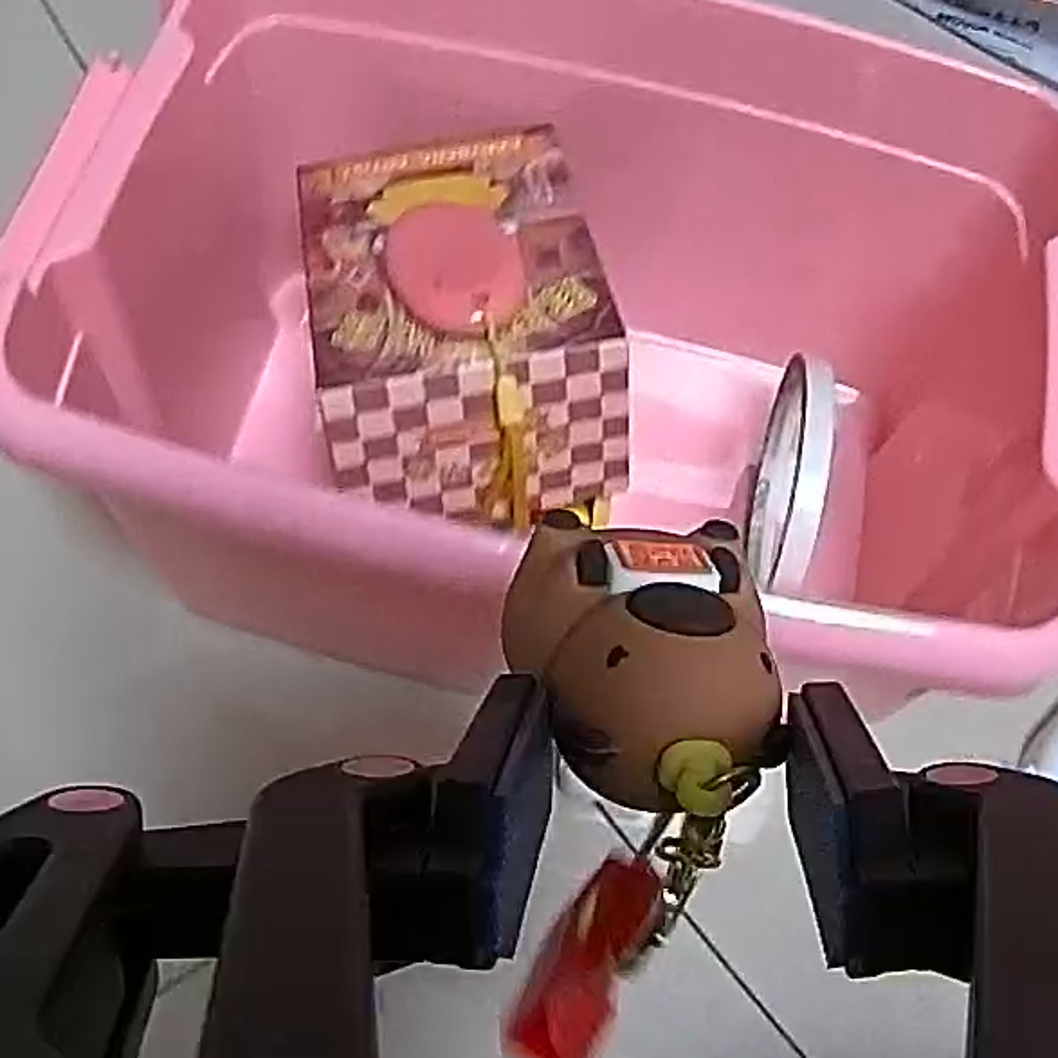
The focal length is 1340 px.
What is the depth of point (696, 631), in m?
0.15
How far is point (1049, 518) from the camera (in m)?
0.33
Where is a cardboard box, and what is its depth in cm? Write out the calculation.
Location: (399, 392)
Opposite edges: (312, 350), (619, 313)
Apparent span = sqrt((619 - 312)^2 + (350 - 313)^2) = 309 px
True span ≈ 8.3 cm
Distance = focal length * true span / apparent span = 1340 * 8.3 / 309 = 36.0 cm
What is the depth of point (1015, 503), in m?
0.34
